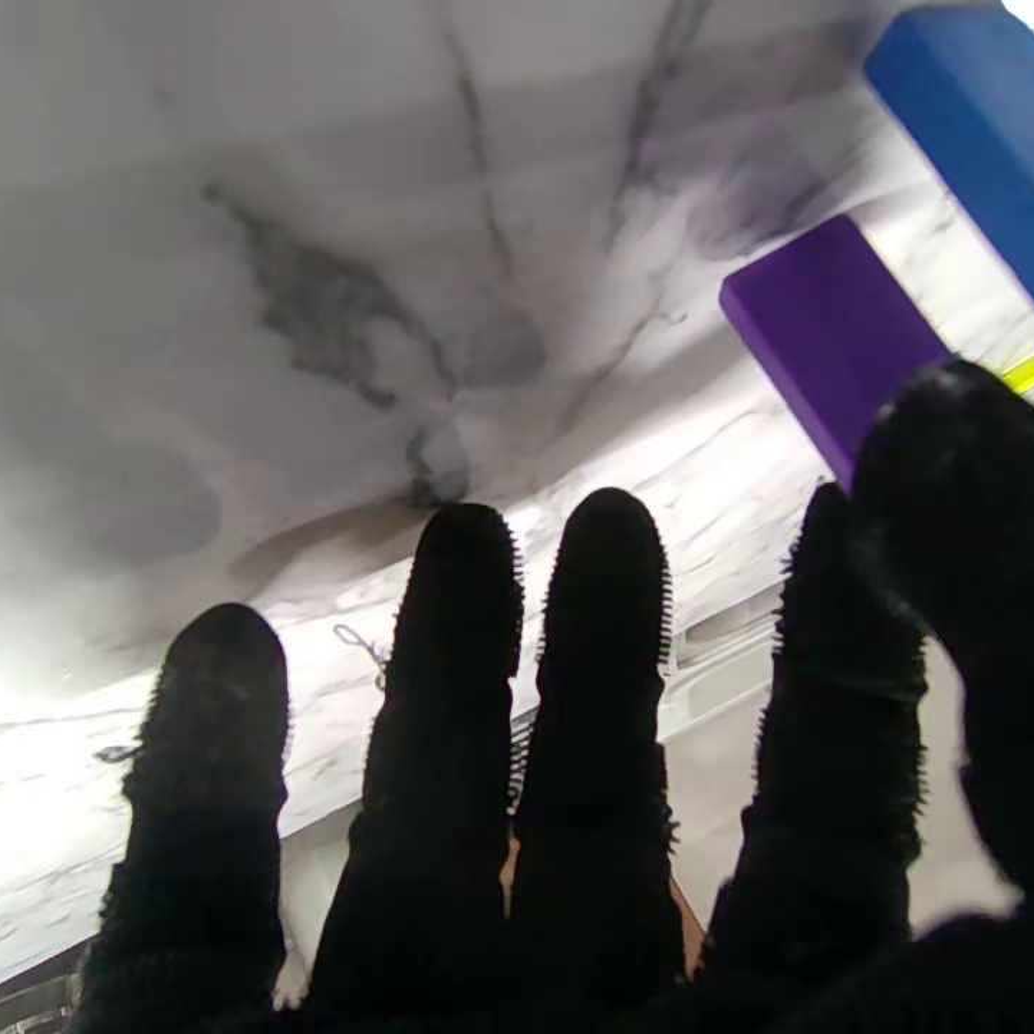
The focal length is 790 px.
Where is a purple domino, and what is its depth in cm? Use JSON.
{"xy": [823, 313], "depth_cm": 10.3}
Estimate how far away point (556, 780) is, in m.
0.105
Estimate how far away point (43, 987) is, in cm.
50.4
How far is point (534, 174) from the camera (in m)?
0.070
